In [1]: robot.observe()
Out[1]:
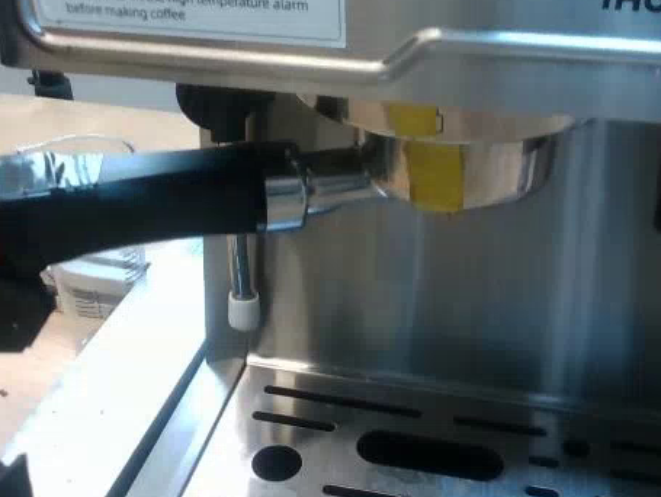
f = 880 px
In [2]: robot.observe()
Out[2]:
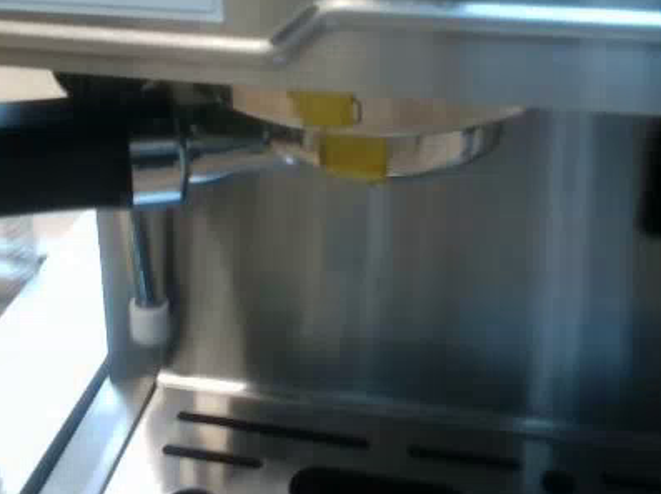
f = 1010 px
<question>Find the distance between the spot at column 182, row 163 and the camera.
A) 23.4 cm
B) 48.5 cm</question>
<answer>A</answer>
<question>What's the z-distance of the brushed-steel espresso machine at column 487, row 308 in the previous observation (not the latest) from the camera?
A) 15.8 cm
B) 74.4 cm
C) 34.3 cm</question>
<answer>C</answer>
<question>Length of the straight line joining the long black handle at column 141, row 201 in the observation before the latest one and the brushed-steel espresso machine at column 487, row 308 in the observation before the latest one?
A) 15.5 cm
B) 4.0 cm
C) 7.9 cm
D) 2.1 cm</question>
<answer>A</answer>
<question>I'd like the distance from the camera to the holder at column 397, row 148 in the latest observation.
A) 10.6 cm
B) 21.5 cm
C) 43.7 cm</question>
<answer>B</answer>
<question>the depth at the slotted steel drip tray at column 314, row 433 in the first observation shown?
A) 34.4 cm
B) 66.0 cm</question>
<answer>A</answer>
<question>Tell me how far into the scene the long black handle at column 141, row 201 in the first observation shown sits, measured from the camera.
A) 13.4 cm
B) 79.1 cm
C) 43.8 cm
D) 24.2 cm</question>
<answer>D</answer>
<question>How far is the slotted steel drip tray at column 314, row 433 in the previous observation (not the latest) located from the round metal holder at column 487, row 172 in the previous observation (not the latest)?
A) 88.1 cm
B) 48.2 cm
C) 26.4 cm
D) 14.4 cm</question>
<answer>D</answer>
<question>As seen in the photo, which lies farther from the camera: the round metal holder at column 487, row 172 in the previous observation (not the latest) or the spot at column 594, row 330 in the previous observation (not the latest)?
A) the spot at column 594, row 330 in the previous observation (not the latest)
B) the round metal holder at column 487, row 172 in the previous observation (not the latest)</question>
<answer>A</answer>
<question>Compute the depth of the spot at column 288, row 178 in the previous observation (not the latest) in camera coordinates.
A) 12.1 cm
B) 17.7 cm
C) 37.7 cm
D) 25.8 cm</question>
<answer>D</answer>
